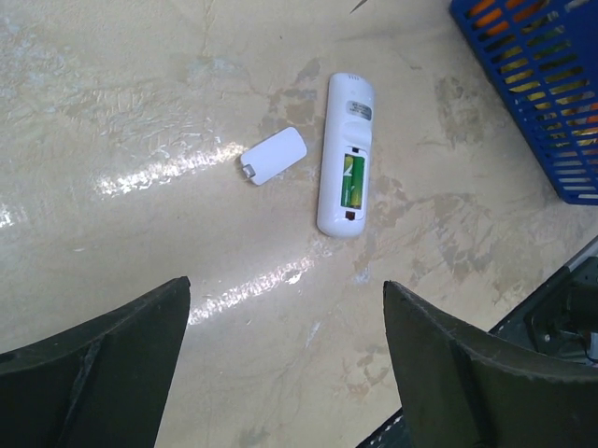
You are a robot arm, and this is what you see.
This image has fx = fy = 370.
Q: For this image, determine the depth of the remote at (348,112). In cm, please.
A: 30.9
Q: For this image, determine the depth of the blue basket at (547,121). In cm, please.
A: 43.3
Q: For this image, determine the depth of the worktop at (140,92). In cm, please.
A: 24.6
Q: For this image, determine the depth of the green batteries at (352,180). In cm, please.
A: 30.7
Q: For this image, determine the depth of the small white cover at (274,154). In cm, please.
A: 28.8
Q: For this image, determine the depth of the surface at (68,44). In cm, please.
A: 22.6
